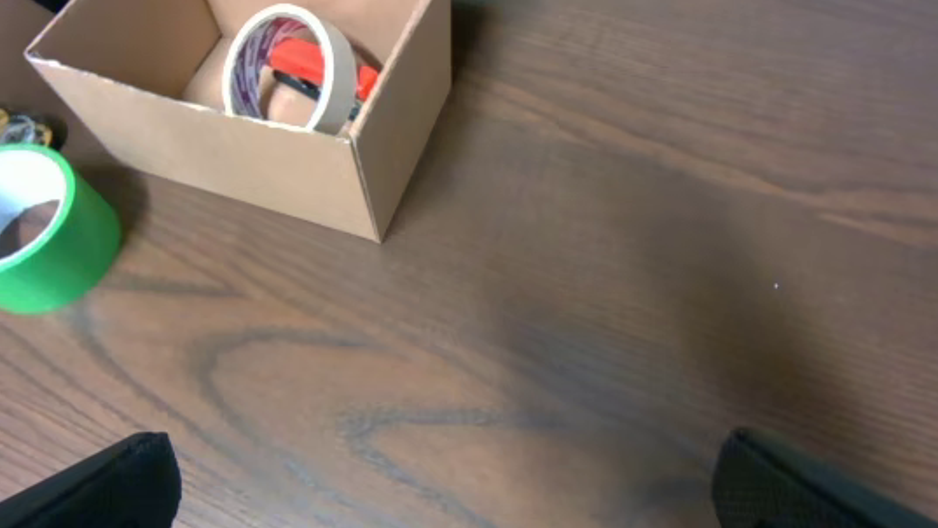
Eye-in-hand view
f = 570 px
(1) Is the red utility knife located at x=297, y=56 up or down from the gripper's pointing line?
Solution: up
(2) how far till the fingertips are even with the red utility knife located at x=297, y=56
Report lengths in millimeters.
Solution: 331 mm
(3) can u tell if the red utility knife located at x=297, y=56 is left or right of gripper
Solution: left
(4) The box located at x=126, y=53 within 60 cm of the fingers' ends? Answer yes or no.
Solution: yes
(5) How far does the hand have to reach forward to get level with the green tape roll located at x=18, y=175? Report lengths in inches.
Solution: 10.4 in
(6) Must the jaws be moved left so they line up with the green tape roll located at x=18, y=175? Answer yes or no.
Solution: yes
